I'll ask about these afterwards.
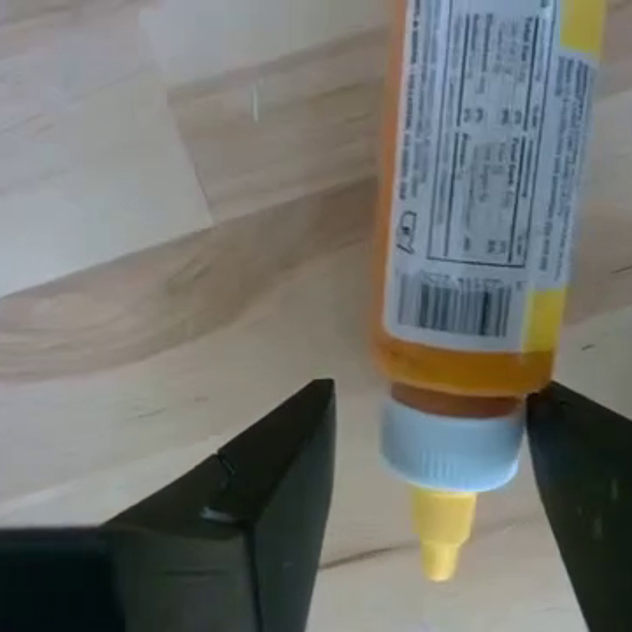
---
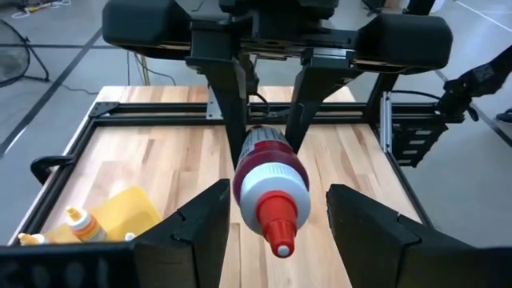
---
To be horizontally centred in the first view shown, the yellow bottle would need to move left.
